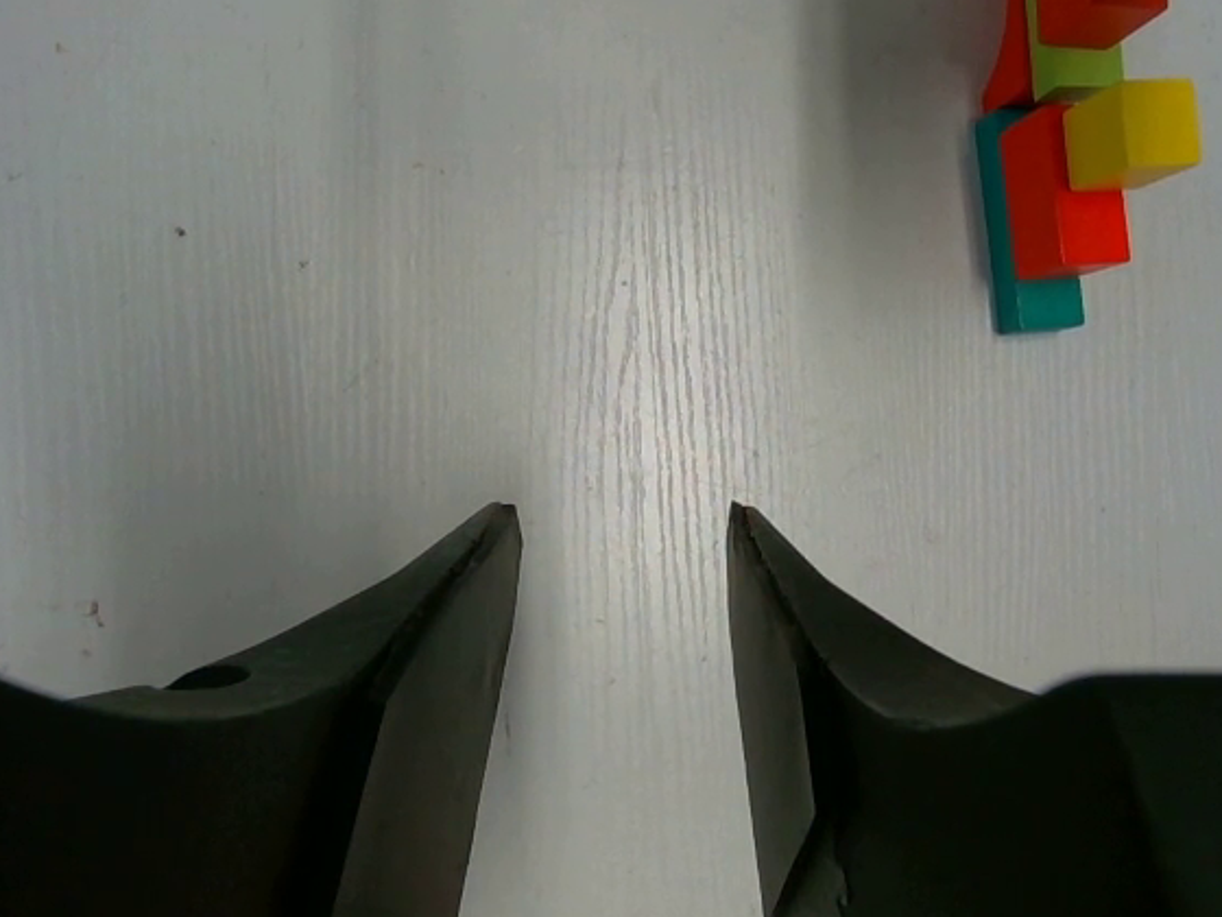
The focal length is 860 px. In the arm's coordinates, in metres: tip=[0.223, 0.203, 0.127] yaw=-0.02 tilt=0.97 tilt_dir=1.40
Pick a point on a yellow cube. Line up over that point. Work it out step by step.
Yellow cube: at (1133, 134)
Spot straight below the gripper: (555, 510)
Offset right in the picture ≈ 0.153 m
Offset up in the picture ≈ 0.106 m
Picture right, in the arm's axes = (cos(yaw), sin(yaw)) = (cos(-0.02), sin(-0.02)) = (1.000, -0.020)
Picture up, in the arm's axes = (-sin(yaw), cos(yaw)) = (0.020, 1.000)
Move = offset right · picture right + offset up · picture up = 0.153 · (1.000, -0.020) + 0.106 · (0.020, 1.000) = (0.155, 0.103) m
Target = tip + move = (0.223, 0.203) + (0.155, 0.103) = (0.378, 0.306) m
Length of the move = √(0.155² + 0.103²) = 0.186 m
Lined up to begin with (within 0.02 m)? 0.186 ≥ 0.02, so no
